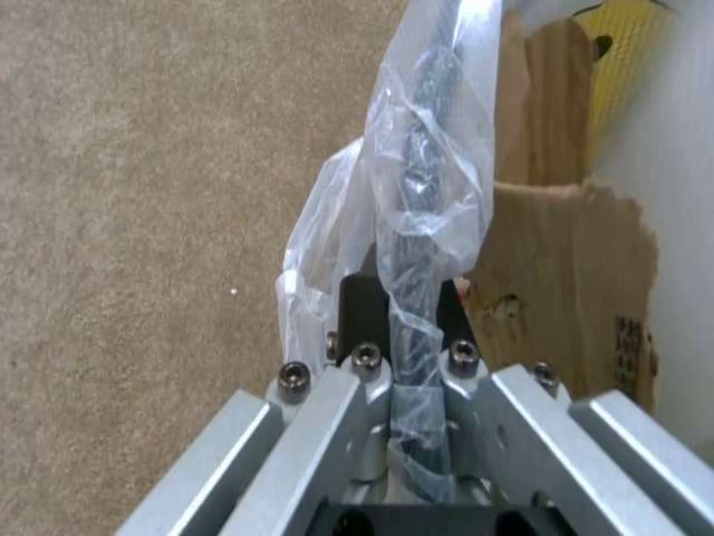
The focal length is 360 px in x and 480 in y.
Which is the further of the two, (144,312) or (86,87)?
(86,87)

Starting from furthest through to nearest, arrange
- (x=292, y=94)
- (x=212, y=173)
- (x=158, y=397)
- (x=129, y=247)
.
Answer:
(x=292, y=94), (x=212, y=173), (x=129, y=247), (x=158, y=397)

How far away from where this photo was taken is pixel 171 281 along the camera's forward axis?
360 millimetres

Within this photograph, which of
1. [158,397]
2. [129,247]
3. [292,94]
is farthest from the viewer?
[292,94]

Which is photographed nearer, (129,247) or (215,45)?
(129,247)

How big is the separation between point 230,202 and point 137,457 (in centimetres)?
20.2

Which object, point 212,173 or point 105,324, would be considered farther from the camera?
point 212,173

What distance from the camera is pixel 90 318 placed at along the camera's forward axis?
0.338 metres

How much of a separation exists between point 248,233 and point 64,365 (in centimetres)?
18.7

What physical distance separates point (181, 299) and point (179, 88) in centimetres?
20.0

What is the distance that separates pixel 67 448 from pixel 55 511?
36mm

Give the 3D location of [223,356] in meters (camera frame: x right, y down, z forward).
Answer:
(-0.127, 0.061, 0.348)

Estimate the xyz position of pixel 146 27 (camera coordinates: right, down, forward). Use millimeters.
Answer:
(-260, -226, 445)

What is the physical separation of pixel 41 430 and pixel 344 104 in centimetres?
39.4

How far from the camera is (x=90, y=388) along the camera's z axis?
1.055 ft

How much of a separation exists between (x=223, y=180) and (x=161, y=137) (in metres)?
0.081

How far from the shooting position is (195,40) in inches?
17.76

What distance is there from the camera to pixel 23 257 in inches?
13.55

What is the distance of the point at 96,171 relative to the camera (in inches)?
15.03

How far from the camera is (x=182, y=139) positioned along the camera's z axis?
0.408 metres

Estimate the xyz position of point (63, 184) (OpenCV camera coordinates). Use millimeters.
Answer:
(-303, -67, 371)

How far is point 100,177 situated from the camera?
0.380 m

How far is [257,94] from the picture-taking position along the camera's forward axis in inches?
17.40
